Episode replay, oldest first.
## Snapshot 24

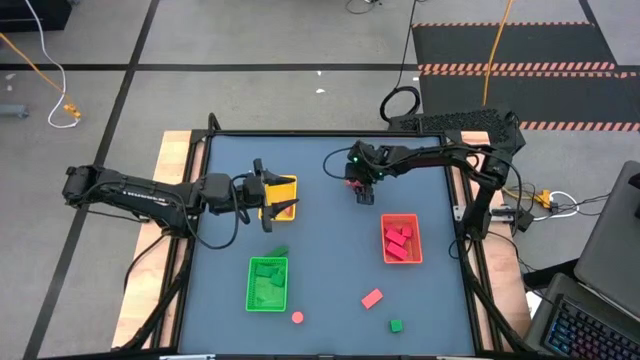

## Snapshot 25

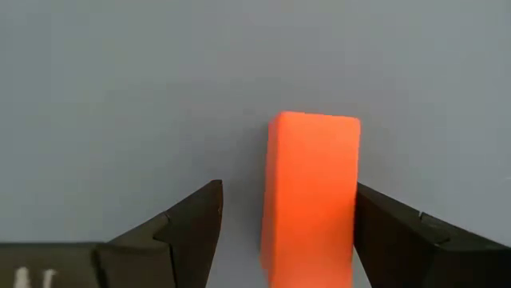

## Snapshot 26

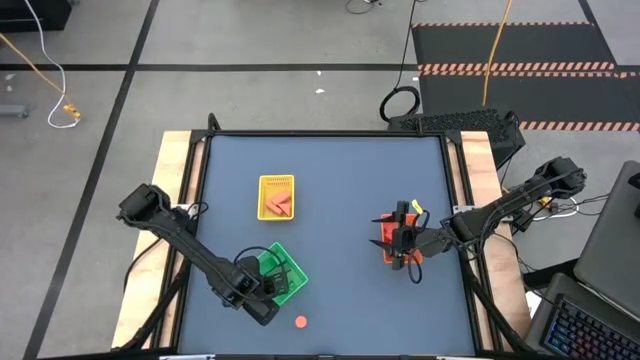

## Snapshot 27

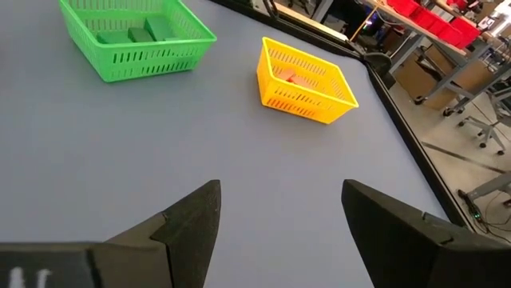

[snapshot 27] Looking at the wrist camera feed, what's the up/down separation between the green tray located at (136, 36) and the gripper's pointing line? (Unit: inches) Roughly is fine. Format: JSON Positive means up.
{"up_in": 3}
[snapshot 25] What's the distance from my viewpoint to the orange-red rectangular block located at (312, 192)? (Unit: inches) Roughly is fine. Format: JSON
{"value_in": 3}
